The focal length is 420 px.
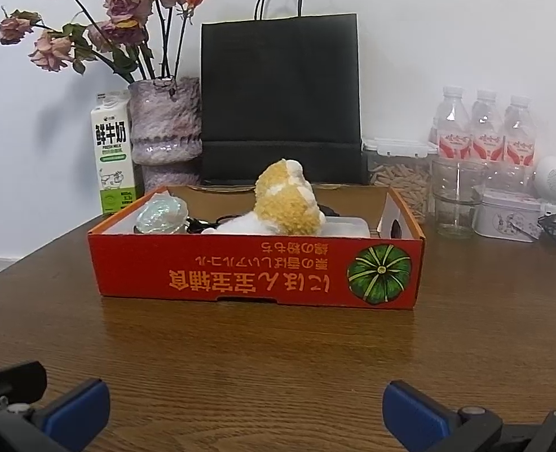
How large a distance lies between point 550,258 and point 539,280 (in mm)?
99

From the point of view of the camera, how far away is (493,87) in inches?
25.95

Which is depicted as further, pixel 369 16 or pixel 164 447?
pixel 369 16

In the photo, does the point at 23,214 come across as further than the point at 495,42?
Yes

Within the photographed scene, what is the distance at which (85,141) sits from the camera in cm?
85.7

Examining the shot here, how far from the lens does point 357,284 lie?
384 mm

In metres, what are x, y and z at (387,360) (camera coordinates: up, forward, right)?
(-0.103, 0.310, 0.087)

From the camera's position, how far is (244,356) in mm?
319

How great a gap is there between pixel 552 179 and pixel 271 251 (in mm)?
547

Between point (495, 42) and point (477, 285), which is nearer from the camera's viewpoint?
point (477, 285)

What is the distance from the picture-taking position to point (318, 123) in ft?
2.09

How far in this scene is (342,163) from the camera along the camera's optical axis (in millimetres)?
644

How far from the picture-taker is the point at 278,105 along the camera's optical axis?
647 millimetres

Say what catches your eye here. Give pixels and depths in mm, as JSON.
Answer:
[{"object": "red cardboard box", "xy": [256, 272], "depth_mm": 391}]

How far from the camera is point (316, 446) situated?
227 millimetres

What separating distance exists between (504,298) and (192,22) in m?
0.70

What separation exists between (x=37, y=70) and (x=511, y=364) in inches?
41.09

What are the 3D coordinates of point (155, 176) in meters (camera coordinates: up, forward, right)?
(0.091, 0.720, -0.215)
